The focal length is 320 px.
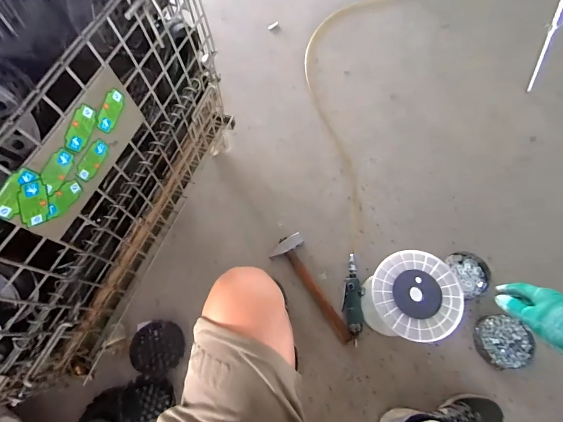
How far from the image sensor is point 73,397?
77.9cm

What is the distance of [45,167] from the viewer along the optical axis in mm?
427

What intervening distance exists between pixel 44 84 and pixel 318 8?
1.255 meters

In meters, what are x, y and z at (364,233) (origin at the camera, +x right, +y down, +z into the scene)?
(0.250, 0.069, 0.948)

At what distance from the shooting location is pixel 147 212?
2.372 ft

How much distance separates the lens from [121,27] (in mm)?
532

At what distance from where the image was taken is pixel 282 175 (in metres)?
1.045

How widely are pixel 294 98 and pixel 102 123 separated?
762 mm

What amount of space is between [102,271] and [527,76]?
4.911 feet

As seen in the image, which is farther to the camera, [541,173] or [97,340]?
[541,173]

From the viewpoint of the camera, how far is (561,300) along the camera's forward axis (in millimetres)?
450

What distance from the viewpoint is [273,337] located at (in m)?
0.436

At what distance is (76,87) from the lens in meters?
0.441

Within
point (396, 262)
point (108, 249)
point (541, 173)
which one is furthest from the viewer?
point (541, 173)

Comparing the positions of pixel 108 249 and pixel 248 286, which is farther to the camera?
pixel 108 249

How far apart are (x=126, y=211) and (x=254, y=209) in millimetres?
429

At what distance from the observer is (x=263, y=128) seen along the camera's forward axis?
114.4 centimetres

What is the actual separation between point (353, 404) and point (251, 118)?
37.24 inches

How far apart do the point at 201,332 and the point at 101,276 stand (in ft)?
1.127

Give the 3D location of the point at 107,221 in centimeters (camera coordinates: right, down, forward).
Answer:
(-32.0, 1.9, 57.9)

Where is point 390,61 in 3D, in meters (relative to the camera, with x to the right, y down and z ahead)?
(0.380, -0.521, 1.097)

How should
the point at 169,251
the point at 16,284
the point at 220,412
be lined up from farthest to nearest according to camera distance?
the point at 169,251
the point at 16,284
the point at 220,412

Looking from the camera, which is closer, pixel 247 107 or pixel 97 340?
pixel 97 340
